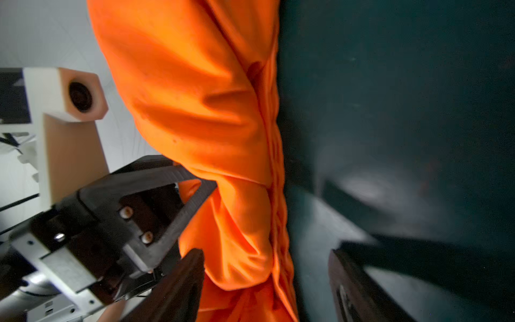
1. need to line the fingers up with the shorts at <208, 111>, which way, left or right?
Left.
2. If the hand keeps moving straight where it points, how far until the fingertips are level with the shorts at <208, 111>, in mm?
21 mm.
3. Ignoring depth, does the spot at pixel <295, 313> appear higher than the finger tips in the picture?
No.
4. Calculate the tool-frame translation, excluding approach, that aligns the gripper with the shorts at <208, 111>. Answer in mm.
Left: 23 mm, up: 69 mm.
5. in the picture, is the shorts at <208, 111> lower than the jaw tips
No.
